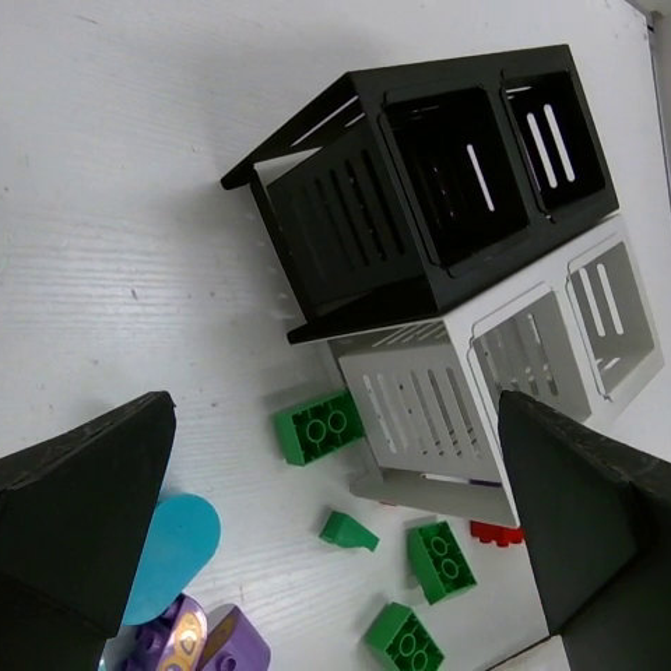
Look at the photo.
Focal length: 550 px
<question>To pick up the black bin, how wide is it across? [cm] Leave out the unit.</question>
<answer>10.6</answer>
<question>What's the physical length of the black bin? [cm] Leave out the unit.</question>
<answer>20.9</answer>
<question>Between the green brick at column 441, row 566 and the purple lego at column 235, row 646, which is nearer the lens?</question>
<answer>purple lego</answer>
